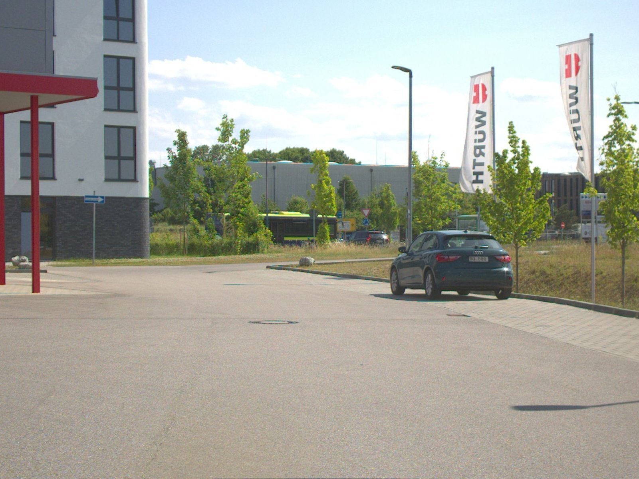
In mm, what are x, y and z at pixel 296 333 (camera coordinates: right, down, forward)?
(-313, 1274, 18571)

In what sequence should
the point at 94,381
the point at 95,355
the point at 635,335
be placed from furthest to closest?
1. the point at 635,335
2. the point at 95,355
3. the point at 94,381

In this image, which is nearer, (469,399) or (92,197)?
(469,399)

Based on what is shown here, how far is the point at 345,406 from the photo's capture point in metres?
11.2

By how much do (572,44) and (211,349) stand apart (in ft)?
81.7

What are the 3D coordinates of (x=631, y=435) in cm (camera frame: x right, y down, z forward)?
(222, 139, 977)

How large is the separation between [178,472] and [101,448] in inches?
46.0

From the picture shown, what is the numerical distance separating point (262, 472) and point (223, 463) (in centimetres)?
42

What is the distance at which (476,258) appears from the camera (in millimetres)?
27226

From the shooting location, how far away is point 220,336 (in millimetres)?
18118

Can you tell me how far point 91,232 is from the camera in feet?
201

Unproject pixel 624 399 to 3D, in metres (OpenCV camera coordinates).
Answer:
(2.62, 1.37, 11.79)

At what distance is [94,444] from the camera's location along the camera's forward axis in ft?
30.7

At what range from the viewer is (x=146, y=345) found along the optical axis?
54.4 feet

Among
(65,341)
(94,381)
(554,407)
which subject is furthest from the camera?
(65,341)

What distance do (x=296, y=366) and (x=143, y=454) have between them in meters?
5.48

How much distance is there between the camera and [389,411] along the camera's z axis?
10919mm

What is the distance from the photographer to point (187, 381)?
1303 centimetres

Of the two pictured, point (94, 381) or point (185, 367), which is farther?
point (185, 367)

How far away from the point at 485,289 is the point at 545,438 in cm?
1841

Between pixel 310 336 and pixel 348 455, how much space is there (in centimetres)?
936

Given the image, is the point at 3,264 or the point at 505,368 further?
the point at 3,264

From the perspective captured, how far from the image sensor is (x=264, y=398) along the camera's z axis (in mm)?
11808
